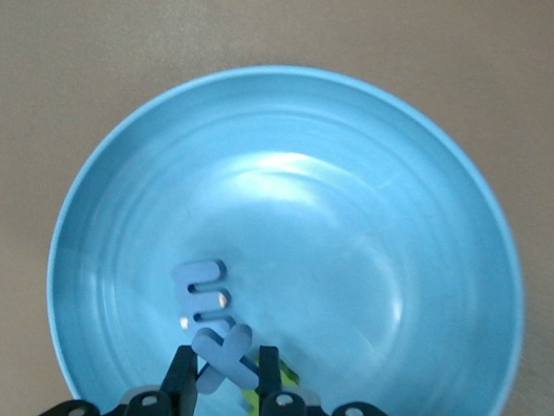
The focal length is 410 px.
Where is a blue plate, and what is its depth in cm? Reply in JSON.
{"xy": [361, 237], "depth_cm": 17.8}
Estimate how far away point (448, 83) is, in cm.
17.0
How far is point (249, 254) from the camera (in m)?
0.187
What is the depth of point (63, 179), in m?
0.204
